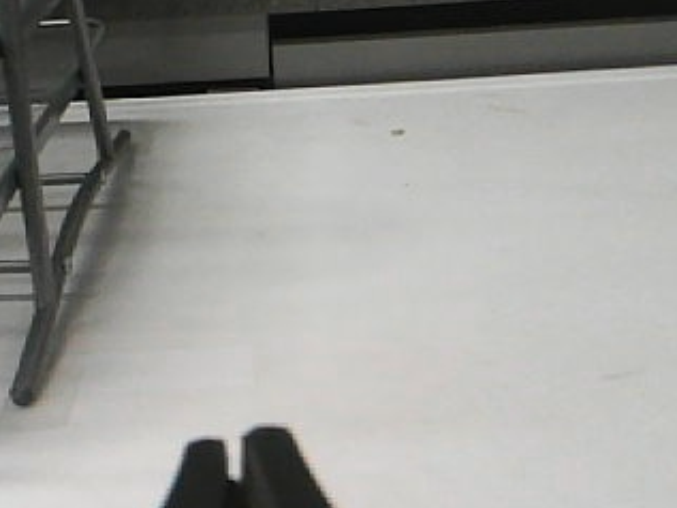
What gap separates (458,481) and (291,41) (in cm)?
41.6

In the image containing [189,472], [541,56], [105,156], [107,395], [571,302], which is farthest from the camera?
[541,56]

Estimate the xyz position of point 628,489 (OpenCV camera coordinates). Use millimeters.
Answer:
(100, 82, 382)

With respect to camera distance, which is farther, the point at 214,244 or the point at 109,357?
the point at 214,244

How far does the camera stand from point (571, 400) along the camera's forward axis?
42.7cm

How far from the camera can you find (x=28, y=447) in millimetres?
407

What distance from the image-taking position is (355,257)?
20.96 inches

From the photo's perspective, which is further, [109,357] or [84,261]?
[84,261]

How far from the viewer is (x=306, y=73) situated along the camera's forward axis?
738 millimetres

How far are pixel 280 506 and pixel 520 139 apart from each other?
0.573 meters

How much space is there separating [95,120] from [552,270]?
273 millimetres

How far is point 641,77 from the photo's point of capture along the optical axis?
2.388ft

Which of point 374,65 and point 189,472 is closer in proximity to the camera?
point 189,472

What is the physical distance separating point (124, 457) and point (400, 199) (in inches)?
9.64

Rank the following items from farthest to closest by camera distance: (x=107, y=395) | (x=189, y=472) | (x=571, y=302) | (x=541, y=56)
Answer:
(x=541, y=56)
(x=571, y=302)
(x=107, y=395)
(x=189, y=472)

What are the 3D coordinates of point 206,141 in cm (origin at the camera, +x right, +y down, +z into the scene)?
(-8.4, -7.2, 66.5)

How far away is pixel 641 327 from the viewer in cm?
47.0

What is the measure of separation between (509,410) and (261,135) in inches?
12.11

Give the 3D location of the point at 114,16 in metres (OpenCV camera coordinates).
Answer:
(-0.154, -0.164, 0.710)

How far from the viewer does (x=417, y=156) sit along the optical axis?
633 millimetres

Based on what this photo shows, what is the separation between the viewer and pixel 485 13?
724 millimetres

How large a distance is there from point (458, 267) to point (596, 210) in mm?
93

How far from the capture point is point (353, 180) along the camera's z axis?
61.1 centimetres
